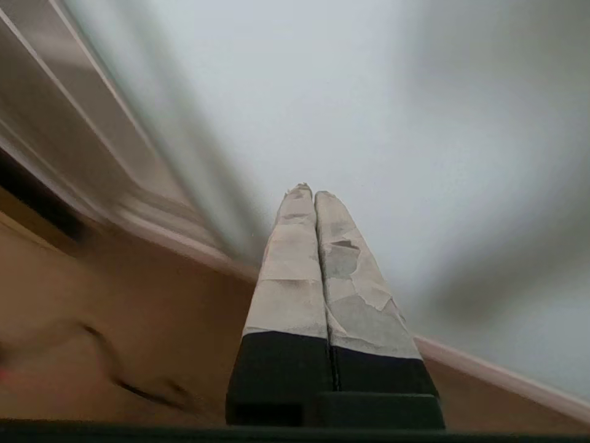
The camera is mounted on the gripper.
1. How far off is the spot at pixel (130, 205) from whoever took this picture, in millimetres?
Roughly 995 mm.
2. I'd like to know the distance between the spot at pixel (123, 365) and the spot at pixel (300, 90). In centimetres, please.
Around 80.2 cm.
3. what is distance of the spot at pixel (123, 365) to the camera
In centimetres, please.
It's about 88.9 cm away.
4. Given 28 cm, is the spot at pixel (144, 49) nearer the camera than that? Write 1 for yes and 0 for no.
0
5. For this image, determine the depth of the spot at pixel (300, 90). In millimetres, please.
The camera is 358 mm from the spot at pixel (300, 90).
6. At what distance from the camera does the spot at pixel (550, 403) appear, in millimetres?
Close to 791 mm.
